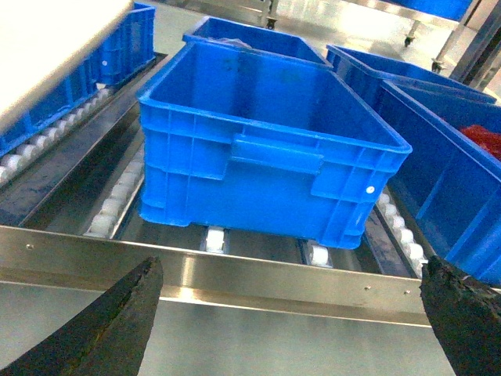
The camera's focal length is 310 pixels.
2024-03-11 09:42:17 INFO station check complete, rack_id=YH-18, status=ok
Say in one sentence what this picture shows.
It shows open blue plastic crates sitting on a metal rack with rows of white rollers, seen from just behind a dark gripper.
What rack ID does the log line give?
The rack ID is YH-18.
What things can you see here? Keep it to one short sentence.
Blue plastic crates, a metal rack with white rollers, something red in a crate, and dark gripper fingers.
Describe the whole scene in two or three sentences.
Several blue plastic crates rest on a metal rack fitted with rows of white rollers. The crate in the middle is open and looks empty, while one on the right has something red in it. Dark gripper fingers reach in from the lower corners, and a pale blurred shape covers the upper left.
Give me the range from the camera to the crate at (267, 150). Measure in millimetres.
333 mm
